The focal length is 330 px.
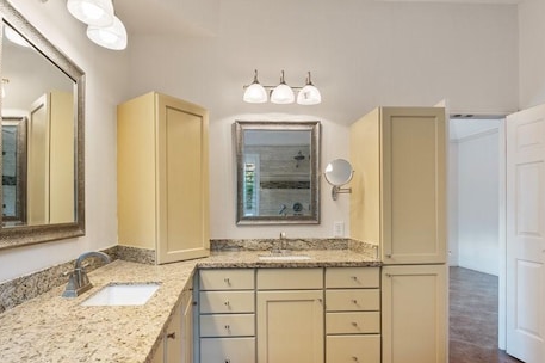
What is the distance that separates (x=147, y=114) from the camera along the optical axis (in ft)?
7.39

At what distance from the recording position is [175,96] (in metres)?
2.72

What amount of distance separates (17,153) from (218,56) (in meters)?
1.90

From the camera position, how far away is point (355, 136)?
9.24ft

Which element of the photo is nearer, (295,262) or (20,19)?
(20,19)

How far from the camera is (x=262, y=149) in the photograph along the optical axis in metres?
2.81

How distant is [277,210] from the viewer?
280 centimetres

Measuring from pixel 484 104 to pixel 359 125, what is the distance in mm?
1221

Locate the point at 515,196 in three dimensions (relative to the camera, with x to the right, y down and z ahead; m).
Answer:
(1.98, 0.13, 2.92)

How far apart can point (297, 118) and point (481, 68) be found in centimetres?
168

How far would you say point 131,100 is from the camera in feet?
7.69

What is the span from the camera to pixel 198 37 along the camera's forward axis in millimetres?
2787

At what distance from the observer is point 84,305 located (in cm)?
131

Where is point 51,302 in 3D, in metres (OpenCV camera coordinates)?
(-0.94, 0.51, 1.29)

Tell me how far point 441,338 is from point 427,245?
0.66 meters

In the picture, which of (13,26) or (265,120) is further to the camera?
(265,120)

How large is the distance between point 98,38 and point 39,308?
1235mm

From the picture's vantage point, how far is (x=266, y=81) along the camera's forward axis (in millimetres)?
2848

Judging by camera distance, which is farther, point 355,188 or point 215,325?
point 355,188

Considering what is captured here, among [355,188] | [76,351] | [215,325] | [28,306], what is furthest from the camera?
[355,188]

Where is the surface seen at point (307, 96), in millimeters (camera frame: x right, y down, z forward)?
(252, -655, 2628)

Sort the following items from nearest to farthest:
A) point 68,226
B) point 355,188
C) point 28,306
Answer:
point 28,306
point 68,226
point 355,188

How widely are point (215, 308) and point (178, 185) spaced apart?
2.92ft
